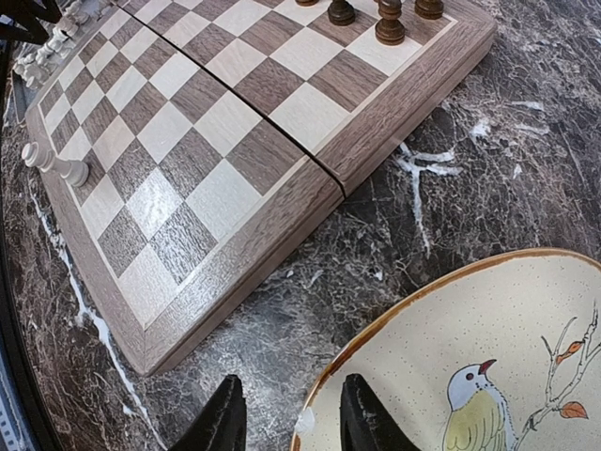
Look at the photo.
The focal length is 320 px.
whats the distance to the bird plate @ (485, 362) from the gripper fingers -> 0.093 metres
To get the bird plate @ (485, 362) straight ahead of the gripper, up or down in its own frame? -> down
